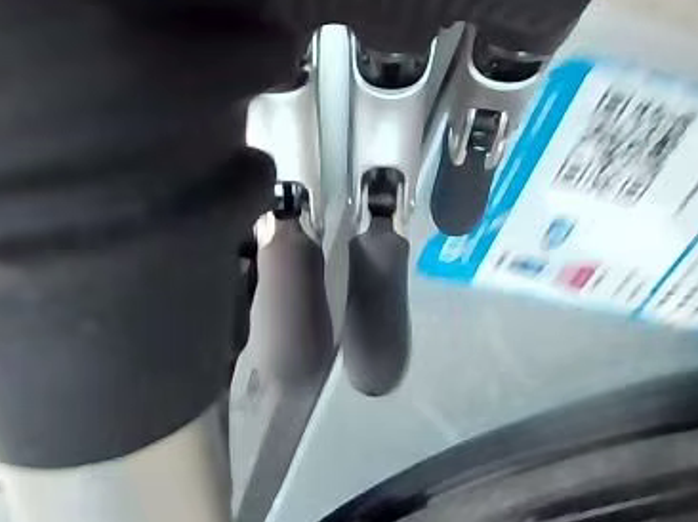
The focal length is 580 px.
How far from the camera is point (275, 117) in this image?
0.377 ft

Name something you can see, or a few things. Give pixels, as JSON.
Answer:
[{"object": "blue-and-white label", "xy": [668, 210]}]

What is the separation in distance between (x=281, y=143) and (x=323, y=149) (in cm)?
1.3

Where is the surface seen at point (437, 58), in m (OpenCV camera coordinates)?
(0.019, -0.043, 0.119)

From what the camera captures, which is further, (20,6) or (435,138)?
(435,138)

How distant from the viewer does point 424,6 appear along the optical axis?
0.07 metres

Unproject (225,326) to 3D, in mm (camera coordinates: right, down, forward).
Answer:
(-14, 7, 66)

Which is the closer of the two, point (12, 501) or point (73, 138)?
point (73, 138)

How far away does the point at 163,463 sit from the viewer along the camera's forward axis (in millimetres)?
66

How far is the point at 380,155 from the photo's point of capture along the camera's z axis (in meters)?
0.12

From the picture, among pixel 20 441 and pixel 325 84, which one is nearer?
pixel 20 441

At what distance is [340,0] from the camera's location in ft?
0.23

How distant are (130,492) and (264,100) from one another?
7.6cm

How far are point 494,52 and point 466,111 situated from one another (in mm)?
13

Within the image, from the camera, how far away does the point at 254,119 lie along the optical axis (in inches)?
4.49

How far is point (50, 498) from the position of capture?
0.208ft

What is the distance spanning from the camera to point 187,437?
67mm
